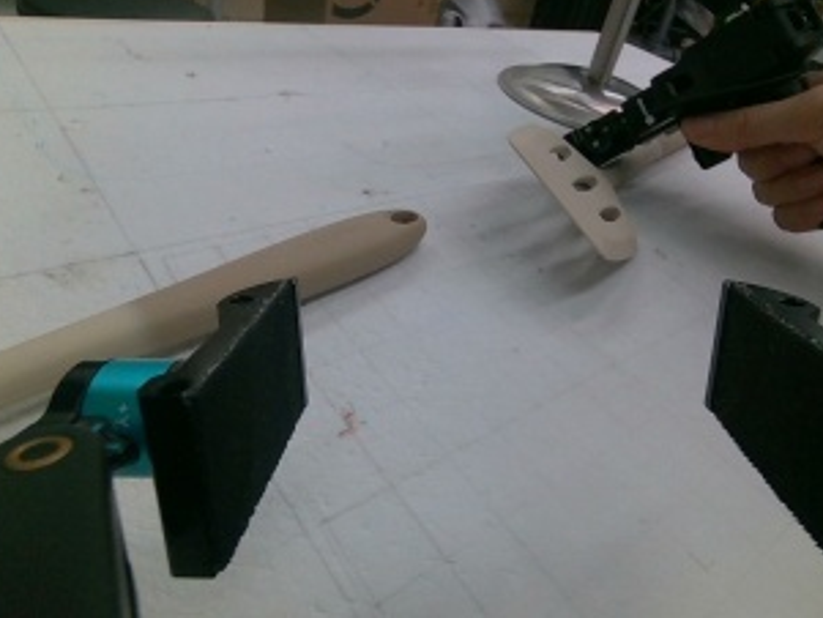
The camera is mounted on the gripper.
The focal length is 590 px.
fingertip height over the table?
68 mm

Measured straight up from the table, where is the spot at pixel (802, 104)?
83 mm

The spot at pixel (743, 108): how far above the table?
71 mm

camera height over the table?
136 mm

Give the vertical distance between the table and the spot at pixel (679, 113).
60 mm

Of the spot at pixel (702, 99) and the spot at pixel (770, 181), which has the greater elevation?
The spot at pixel (702, 99)

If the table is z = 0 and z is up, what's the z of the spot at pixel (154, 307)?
17 mm

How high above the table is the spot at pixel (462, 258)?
0 mm

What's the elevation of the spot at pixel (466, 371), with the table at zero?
0 mm

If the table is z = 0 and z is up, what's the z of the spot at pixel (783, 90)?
84 mm

